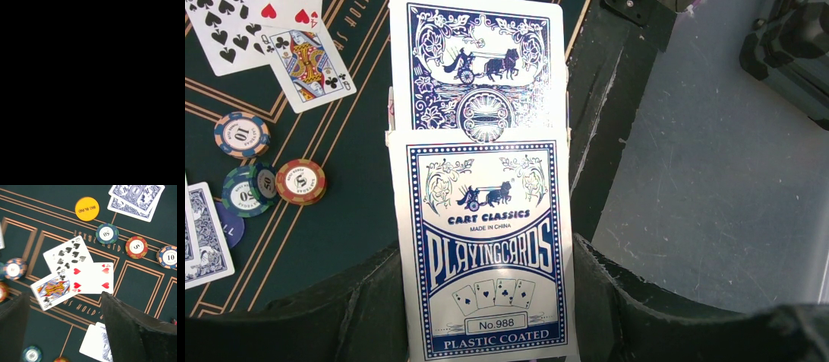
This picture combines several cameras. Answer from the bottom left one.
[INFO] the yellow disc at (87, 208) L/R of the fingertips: right
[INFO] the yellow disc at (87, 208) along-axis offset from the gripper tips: 23.7cm
